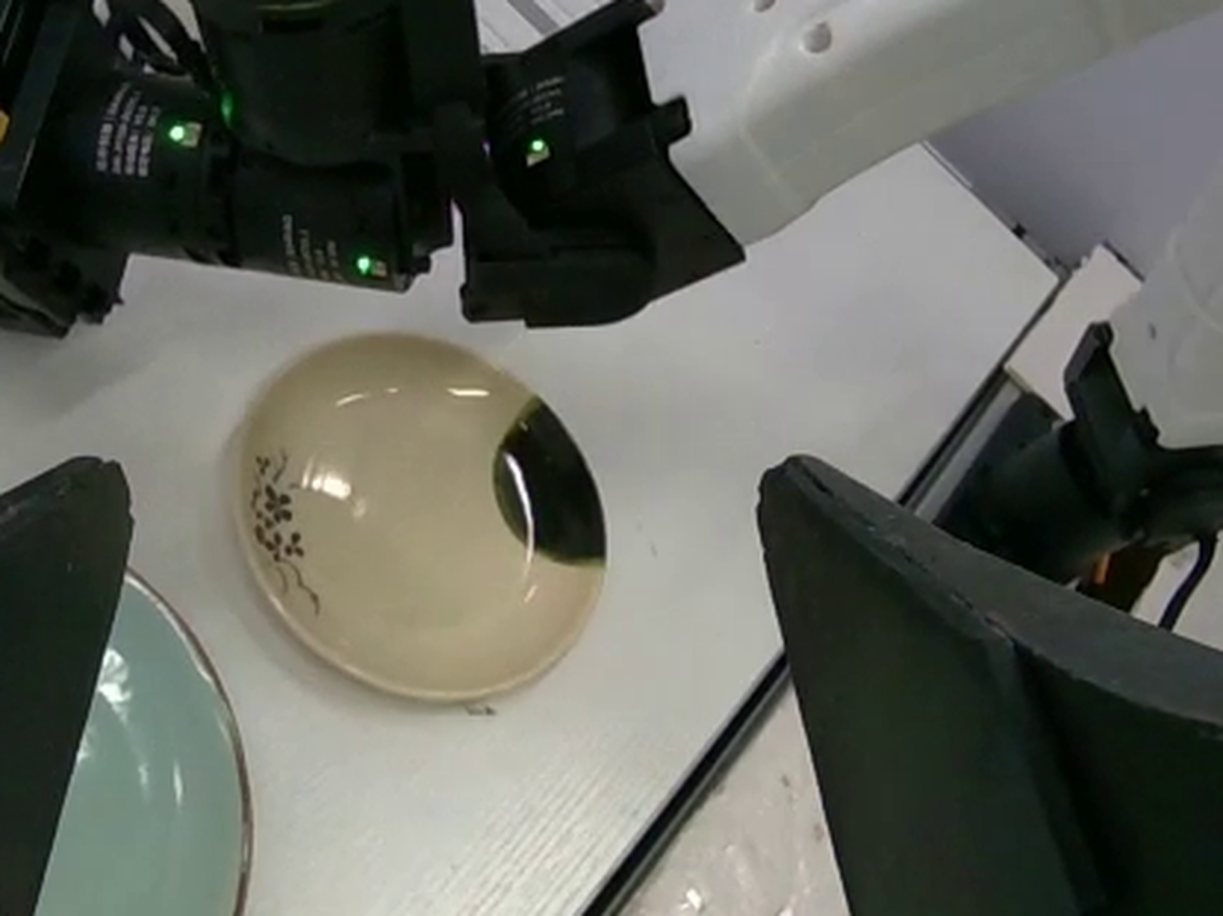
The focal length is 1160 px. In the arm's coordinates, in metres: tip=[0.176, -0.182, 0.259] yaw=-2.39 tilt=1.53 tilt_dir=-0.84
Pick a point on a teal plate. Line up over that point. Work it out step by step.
Teal plate: pixel (148, 864)
Going straight down, the gripper lands at: (123, 870)
Error right in the image ≈ 0.008 m
Error up in the image ≈ 0.002 m
Image right, in the arm's axes = (cos(yaw), sin(yaw)) = (cos(-2.39), sin(-2.39)) = (-0.731, -0.683)
Image up, in the arm's axes = (-sin(yaw), cos(yaw)) = (0.683, -0.731)
Move = error right · image right + error up · image up = 0.008 · (-0.731, -0.683) + 0.002 · (0.683, -0.731) = (-0.004, -0.007) m
New position = tip + move = (0.176, -0.182) + (-0.004, -0.007) = (0.172, -0.189) m
Distance to move = √((-0.004)² + (-0.007)²) = 0.008 m
Lined up before moving (within 0.02 m)? 0.008 < 0.02, so yes
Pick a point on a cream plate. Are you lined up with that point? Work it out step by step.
Cream plate: pixel (416, 516)
Going straight down, the gripper lands at: (123, 870)
Error right in the image ≈ 0.089 m
Error up in the image ≈ 0.136 m
Image right, in the arm's axes = (cos(yaw), sin(yaw)) = (cos(-2.39), sin(-2.39)) = (-0.731, -0.683)
Image up, in the arm's axes = (-sin(yaw), cos(yaw)) = (0.683, -0.731)
Move = error right · image right + error up · image up = 0.089 · (-0.731, -0.683) + 0.136 · (0.683, -0.731) = (0.028, -0.160) m
New position = tip + move = (0.176, -0.182) + (0.028, -0.160) = (0.204, -0.342) m
Distance to move = √(0.028² + (-0.160)²) = 0.162 m
Lined up (within 0.02 m)? 0.162 ≥ 0.02, so no
